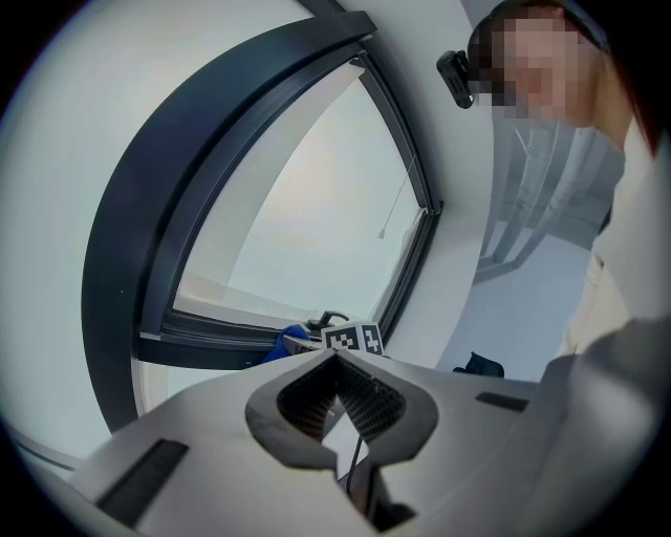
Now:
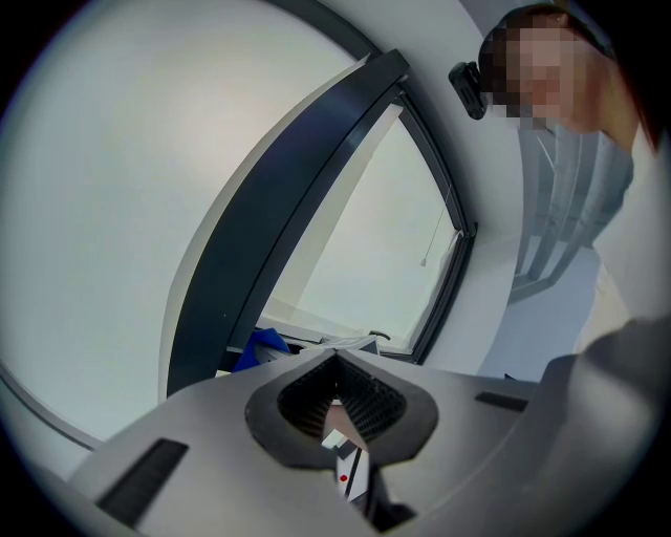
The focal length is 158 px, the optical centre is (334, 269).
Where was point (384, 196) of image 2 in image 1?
[335, 159]
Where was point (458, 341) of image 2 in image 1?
[422, 320]
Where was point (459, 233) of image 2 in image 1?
[424, 210]
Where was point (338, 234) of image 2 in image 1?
[275, 198]
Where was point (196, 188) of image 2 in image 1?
[112, 152]
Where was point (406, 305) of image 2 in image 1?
[365, 284]
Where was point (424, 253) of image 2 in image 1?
[384, 228]
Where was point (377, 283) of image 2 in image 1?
[329, 258]
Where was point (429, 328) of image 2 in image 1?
[391, 308]
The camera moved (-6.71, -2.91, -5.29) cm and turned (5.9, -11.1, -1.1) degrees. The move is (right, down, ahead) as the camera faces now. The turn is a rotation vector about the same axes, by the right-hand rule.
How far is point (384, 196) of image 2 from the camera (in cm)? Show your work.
In image 1: (335, 159)
Lens distortion: too large to triangulate
Estimated depth: about 43.1 cm
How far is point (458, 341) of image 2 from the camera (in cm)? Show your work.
In image 1: (422, 320)
Lens distortion: too large to triangulate
Estimated depth: about 61.8 cm
